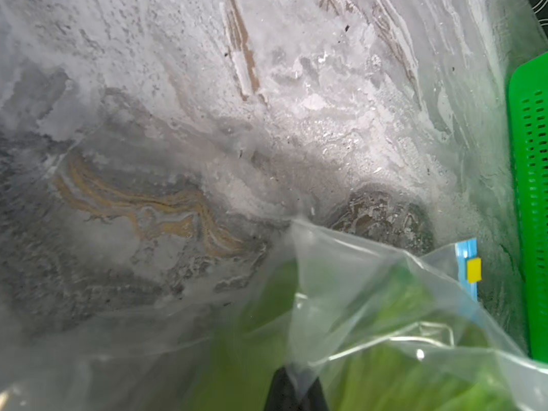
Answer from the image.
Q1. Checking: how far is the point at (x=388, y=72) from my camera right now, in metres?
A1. Around 0.224 metres.

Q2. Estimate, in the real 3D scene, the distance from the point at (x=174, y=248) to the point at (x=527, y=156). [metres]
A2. About 0.342 metres.

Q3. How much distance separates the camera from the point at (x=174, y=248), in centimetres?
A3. It's about 14.3 centimetres away.

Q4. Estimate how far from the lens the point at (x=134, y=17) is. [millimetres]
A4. The camera is 136 millimetres from the point at (x=134, y=17).

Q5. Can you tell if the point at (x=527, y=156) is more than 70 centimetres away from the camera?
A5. no

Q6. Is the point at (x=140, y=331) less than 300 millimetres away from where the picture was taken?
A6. yes

